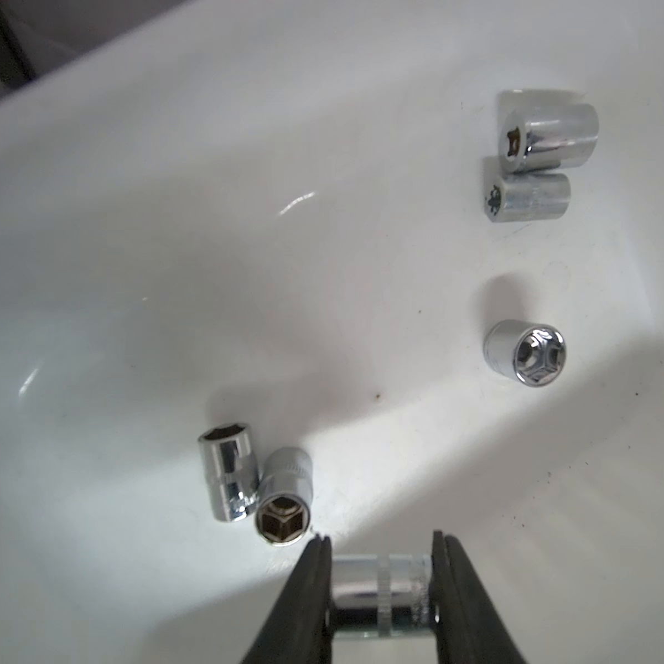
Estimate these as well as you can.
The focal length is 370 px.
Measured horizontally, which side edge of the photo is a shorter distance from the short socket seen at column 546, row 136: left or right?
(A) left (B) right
B
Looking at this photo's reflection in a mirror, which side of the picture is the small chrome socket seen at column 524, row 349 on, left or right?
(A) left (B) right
A
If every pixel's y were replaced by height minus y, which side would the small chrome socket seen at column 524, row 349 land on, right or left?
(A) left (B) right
B
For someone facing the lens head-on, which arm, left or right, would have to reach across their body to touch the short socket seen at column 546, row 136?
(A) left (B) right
B
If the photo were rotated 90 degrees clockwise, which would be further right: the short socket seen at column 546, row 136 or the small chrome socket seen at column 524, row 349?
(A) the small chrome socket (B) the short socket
B
